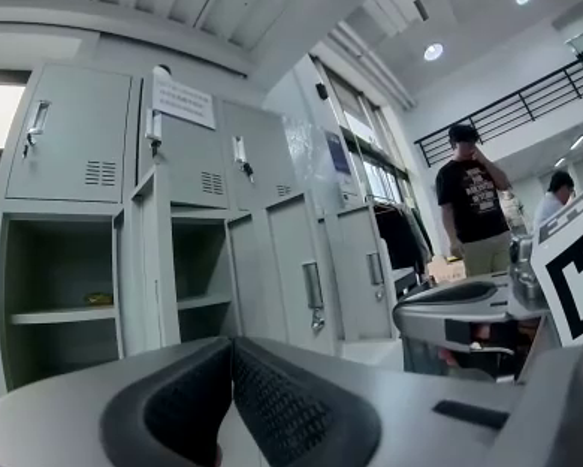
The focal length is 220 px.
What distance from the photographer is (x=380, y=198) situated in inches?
144.95

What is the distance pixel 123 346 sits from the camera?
351mm

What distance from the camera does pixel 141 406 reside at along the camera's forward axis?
45 mm

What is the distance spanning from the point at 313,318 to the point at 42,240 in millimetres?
794

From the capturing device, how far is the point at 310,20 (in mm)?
1207

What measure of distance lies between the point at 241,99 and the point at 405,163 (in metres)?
5.310

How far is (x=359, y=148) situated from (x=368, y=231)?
3.234 meters

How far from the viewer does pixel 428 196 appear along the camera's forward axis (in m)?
5.355

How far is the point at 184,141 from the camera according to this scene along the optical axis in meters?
0.549

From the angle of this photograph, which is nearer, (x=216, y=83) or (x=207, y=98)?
(x=207, y=98)

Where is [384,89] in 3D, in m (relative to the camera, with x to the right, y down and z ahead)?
(2.600, -3.666, 5.363)

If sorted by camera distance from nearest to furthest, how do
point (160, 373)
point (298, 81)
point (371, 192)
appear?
point (160, 373), point (298, 81), point (371, 192)

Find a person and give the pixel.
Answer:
[477,201]

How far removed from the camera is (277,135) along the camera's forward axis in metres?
0.882

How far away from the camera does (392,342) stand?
2.151 ft

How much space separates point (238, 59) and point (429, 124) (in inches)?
254.47

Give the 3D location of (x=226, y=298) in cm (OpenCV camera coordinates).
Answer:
(-17.1, 17.9, 58.5)
